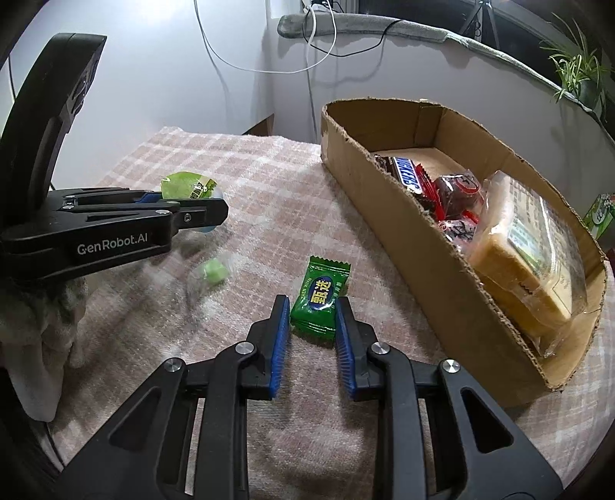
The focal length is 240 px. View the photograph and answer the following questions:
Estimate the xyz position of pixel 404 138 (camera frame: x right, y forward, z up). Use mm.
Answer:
(112, 241, 122)

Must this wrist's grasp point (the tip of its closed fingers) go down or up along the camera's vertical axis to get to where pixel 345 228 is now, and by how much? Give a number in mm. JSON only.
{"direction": "up", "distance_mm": 47}

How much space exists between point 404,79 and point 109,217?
61.5 cm

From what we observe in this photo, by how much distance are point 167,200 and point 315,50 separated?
0.59 metres

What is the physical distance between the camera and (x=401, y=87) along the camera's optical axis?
1.505ft

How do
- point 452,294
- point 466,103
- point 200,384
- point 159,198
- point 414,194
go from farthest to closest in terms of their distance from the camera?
1. point 466,103
2. point 414,194
3. point 159,198
4. point 452,294
5. point 200,384

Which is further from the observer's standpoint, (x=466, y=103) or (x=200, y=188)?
(x=466, y=103)

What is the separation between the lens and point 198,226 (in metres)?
0.14

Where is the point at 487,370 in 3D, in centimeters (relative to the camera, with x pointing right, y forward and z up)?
(8.1, 7.2, -5.8)

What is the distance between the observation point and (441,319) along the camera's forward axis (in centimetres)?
10.8

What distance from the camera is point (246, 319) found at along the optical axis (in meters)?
0.13

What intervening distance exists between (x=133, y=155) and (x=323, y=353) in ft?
1.23

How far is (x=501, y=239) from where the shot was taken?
0.286 ft

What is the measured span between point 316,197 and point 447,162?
166mm

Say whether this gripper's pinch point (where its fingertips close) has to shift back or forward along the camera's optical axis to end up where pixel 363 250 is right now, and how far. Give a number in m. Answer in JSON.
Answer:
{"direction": "forward", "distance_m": 0.032}

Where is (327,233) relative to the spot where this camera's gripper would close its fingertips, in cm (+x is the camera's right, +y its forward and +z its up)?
(1.3, 4.3, 4.3)

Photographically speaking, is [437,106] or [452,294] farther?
[437,106]

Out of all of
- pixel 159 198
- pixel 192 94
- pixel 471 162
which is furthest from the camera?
pixel 192 94

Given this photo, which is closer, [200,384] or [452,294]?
[200,384]

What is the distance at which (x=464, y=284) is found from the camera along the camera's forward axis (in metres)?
0.08

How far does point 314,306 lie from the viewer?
0.12 meters

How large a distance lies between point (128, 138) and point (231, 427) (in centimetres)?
42.3

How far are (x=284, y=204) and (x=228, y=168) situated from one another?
0.290 ft

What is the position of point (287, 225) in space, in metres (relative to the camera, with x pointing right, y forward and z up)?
(-0.016, 0.177, 0.013)

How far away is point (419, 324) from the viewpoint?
0.13 meters

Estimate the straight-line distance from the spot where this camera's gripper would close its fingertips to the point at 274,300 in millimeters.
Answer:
25

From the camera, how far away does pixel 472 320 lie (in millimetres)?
79
